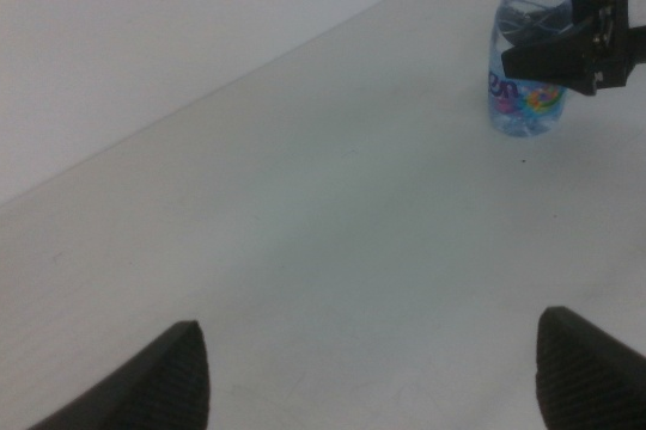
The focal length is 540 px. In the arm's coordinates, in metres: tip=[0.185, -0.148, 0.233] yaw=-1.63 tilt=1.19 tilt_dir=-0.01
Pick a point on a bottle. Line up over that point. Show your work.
Bottle: pixel (528, 97)
Going straight down, the gripper lands: below the image
Error right in the image ≈ 0.118 m
Error up in the image ≈ 0.324 m
Image right, in the arm's axes = (cos(yaw), sin(yaw)) = (cos(-1.63), sin(-1.63)) = (-0.059, -0.998)
Image up, in the arm's axes = (-sin(yaw), cos(yaw)) = (0.998, -0.059)
Move = error right · image right + error up · image up = 0.118 · (-0.059, -0.998) + 0.324 · (0.998, -0.059) = (0.316, -0.137) m
Goal = tip + move = (0.185, -0.148) + (0.316, -0.137) = (0.501, -0.285) m
Distance to move = √(0.316² + (-0.137)²) = 0.344 m
Lined up already (within 0.02 m)? 0.344 ≥ 0.02, so no
